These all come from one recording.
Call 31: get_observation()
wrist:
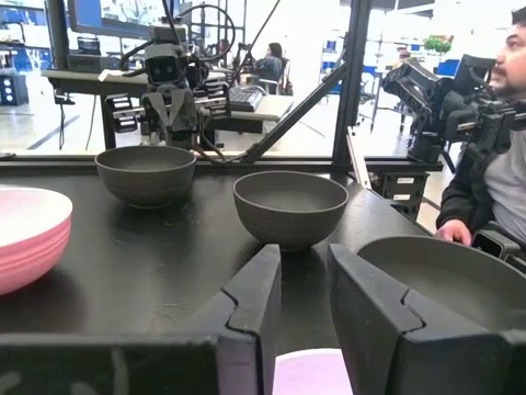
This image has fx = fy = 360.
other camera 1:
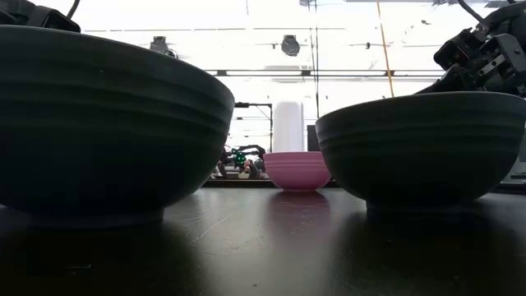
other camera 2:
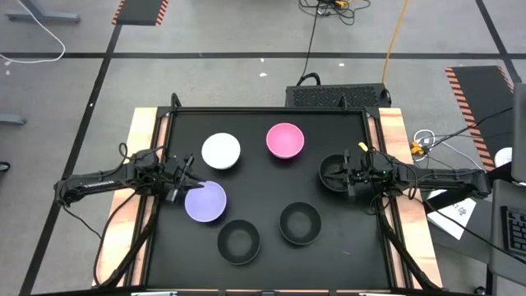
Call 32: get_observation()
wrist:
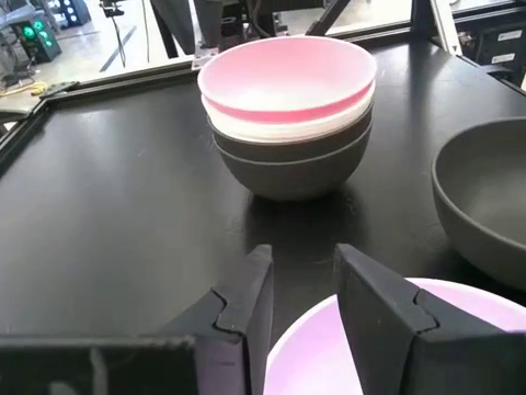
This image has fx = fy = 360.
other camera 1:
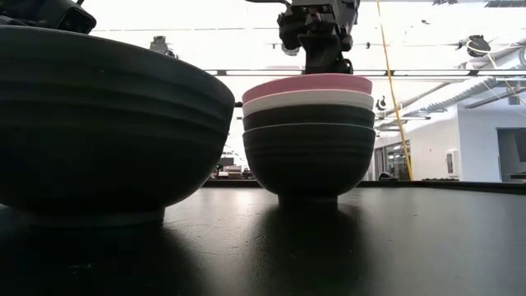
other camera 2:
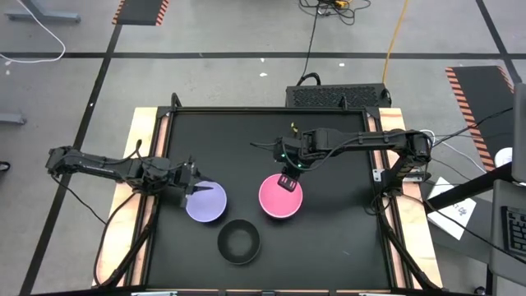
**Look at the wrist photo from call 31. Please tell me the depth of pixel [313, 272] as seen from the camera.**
I'd say 17 inches.

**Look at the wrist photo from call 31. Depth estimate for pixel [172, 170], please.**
I'd say 21 inches.

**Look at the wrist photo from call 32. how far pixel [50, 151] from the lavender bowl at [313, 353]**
I get 21 inches.

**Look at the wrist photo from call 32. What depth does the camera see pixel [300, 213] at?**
I'd say 14 inches.

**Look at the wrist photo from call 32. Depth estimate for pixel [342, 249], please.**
Estimated at 4 inches.

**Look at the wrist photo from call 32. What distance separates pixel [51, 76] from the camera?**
Around 171 inches.

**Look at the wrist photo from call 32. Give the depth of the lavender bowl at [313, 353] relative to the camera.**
The camera is 7 inches from the lavender bowl at [313, 353].

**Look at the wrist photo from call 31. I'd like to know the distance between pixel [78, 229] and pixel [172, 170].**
I get 6 inches.

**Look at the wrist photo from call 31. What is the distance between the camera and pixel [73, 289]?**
It's roughly 15 inches from the lens.

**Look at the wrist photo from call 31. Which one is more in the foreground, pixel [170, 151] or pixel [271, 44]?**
Pixel [170, 151] is closer.

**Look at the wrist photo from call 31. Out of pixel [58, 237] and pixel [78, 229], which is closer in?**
That would be pixel [58, 237].

